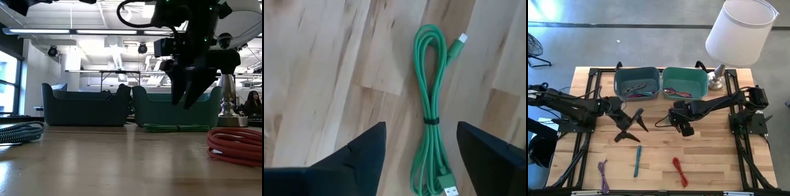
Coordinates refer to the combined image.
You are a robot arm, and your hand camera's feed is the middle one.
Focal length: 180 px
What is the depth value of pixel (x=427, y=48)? That's 15.6 cm.
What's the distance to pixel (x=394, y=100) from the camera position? 16.0 cm, roughly.
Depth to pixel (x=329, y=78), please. Around 15.0 cm.
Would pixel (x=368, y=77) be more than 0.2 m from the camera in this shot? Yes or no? no
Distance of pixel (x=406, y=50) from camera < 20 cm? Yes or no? yes
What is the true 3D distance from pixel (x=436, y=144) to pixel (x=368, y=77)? approx 8.7 cm
